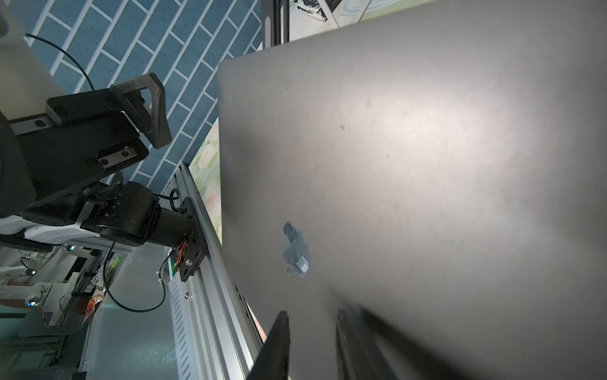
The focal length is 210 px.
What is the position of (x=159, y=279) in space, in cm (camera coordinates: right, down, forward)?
(-29.9, 15.7, 43.4)

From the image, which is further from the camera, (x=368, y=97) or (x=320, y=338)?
(x=320, y=338)

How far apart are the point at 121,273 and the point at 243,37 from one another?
746mm

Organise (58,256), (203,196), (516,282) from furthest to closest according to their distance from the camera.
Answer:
1. (58,256)
2. (203,196)
3. (516,282)

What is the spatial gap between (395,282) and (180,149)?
0.707 meters

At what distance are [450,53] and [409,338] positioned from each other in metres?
0.087

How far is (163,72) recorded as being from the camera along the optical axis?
1.785 feet

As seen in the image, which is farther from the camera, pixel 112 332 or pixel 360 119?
pixel 112 332

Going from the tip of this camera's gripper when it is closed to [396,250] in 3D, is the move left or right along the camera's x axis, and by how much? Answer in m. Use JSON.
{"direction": "right", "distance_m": 0.032}

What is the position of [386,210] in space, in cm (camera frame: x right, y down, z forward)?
(2.9, 0.4, 7.7)

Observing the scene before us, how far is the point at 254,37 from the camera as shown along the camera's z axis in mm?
619

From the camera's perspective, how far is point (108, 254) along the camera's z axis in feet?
2.310

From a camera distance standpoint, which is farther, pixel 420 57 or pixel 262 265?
pixel 262 265

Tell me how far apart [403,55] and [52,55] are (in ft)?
2.249

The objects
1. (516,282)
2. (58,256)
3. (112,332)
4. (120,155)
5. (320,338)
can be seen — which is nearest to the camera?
(516,282)

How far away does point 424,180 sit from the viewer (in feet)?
0.213

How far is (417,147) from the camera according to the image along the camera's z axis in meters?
0.065

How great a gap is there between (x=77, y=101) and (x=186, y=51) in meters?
0.479

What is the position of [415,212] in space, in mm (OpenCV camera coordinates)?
(35, 5, 69)

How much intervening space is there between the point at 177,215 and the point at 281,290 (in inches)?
13.53

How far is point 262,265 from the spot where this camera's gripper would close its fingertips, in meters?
0.086

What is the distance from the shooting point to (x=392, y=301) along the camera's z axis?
8.2 cm

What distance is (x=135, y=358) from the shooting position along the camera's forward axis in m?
0.395

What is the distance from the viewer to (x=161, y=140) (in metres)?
0.227

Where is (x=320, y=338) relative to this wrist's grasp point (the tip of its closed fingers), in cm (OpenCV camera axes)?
(0.8, 2.5, 2.7)

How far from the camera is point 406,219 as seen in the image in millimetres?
72

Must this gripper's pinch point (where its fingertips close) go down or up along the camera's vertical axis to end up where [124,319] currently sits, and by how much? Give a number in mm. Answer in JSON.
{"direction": "down", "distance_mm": 219}
